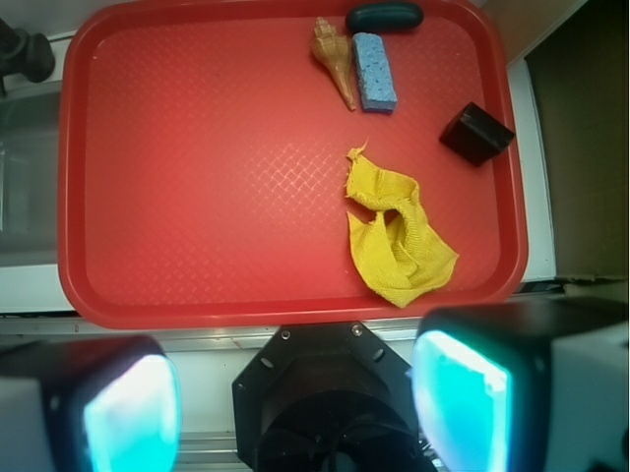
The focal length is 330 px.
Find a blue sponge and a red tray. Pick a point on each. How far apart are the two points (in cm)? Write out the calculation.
Blue sponge: pixel (373, 72), depth ≈ 28.1 cm
Red tray: pixel (197, 197), depth ≈ 28.9 cm
Offset in the image plane ≈ 19.1 cm
Depth offset = 28.9 − 28.1 = 0.8 cm
Distance = √(offset in the image plane² + depth offset²) = √(19.1² + 0.8²) = 19.1 cm
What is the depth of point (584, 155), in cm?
26.1
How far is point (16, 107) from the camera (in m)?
0.293
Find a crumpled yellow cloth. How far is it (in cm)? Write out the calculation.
Location: (395, 230)
Edges: (347, 155), (424, 293)
Size in the image = √((424 − 347)² + (293 − 155)²) = 158 px
Real size ≈ 13.7 cm
Distance from the camera = focal length × real size ÷ size in the image = 330 × 13.7 ÷ 158 = 28.6 cm
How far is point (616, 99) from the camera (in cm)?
22.1
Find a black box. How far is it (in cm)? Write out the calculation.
Location: (476, 134)
Edges: (453, 119), (500, 154)
Size in the image = √((500 − 453)² + (154 − 119)²) = 59 px
Real size ≈ 4.9 cm
Distance from the camera = focal length × real size ÷ size in the image = 330 × 4.9 ÷ 59 = 27.4 cm
